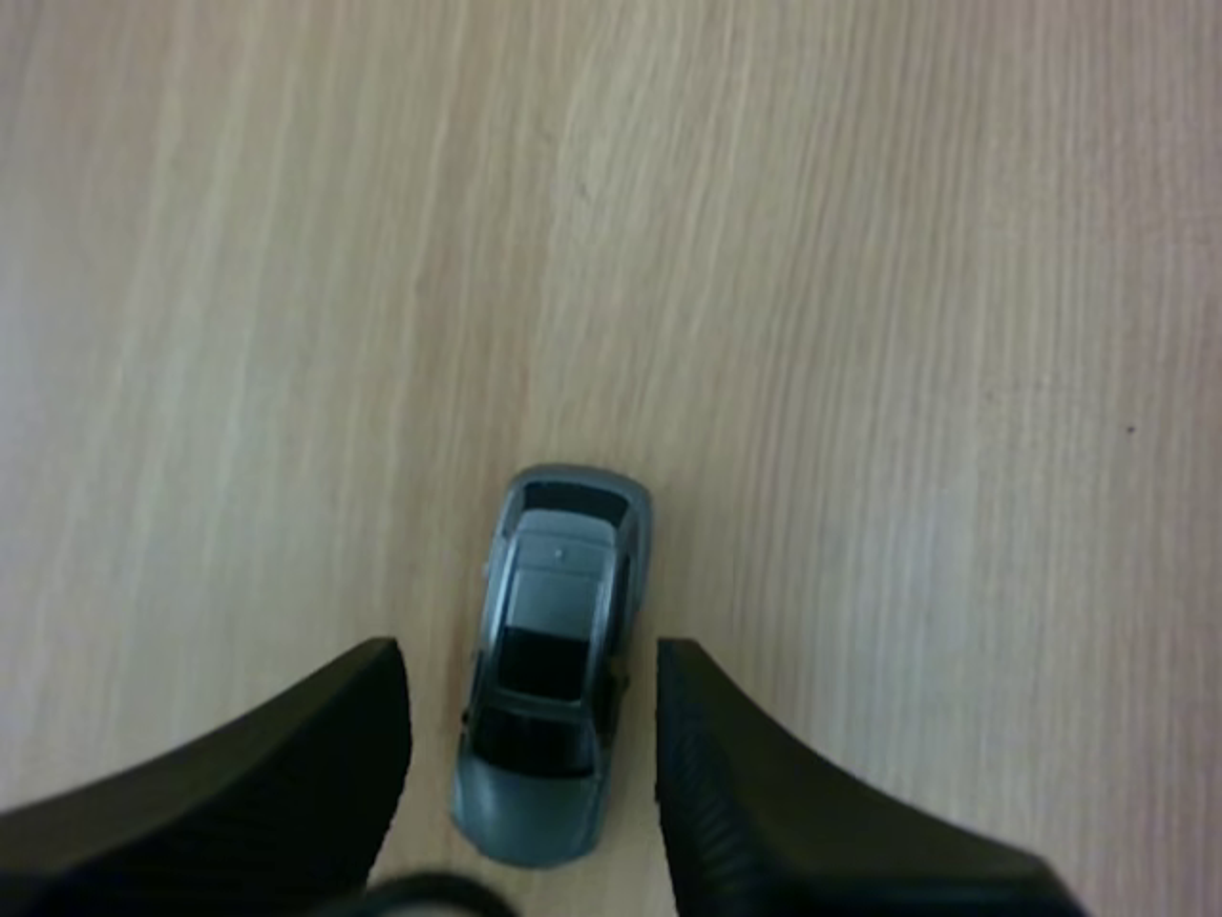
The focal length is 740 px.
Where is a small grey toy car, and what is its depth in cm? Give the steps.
Pixel: (569, 543)
Edge pixels: (513, 862), (585, 469)
Span in pixels = sqrt((585 - 513)**2 + (862 - 469)**2) = 400 px
Physical span ~ 6.6 cm
Depth = focal length * physical span / span in pixels = 740 * 6.6 / 400 = 12.2 cm
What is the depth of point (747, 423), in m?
0.14
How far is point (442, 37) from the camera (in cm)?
14.4
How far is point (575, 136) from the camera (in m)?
0.14
